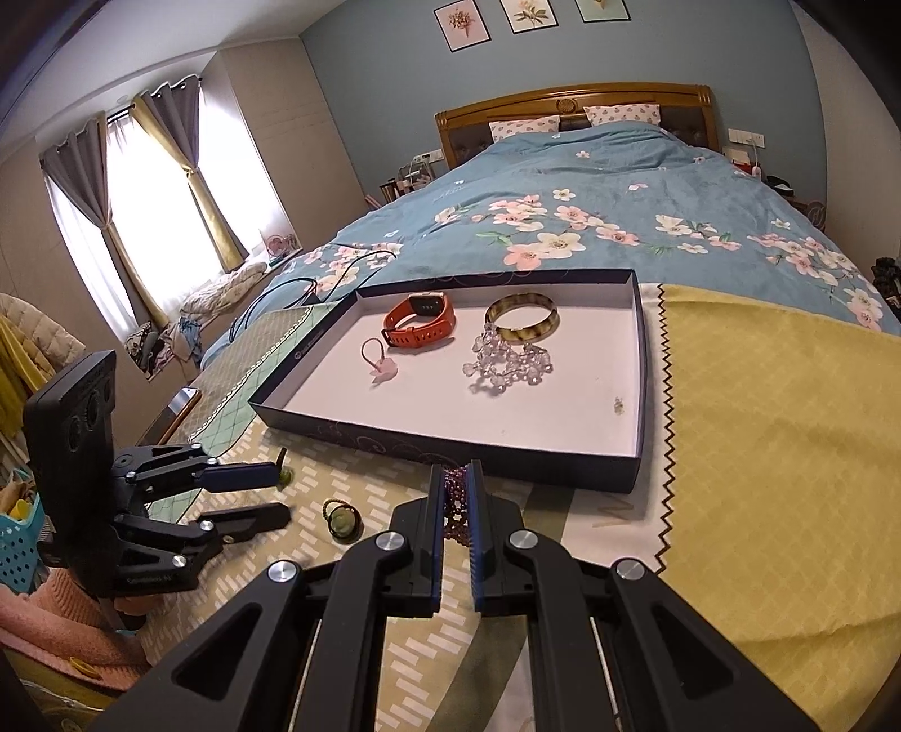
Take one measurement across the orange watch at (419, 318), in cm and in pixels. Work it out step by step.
Physical span: about 6.6 cm
Endpoints: (382, 332), (452, 308)
Apparent span = sqrt((452 - 382)^2 + (332 - 308)^2) = 74 px
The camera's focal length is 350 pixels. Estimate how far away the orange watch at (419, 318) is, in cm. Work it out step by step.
Depth = focal length * physical span / apparent span = 350 * 6.6 / 74 = 31.2 cm
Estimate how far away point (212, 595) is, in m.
0.166
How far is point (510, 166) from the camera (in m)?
1.264
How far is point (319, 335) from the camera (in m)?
0.341
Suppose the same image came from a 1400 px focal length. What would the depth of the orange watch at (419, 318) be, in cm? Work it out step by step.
Depth = focal length * physical span / apparent span = 1400 * 6.6 / 74 = 124.9 cm
